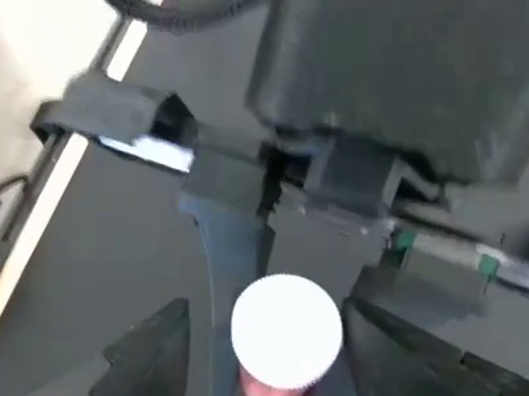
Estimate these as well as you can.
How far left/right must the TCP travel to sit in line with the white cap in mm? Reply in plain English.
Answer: About 4 mm right, I think.
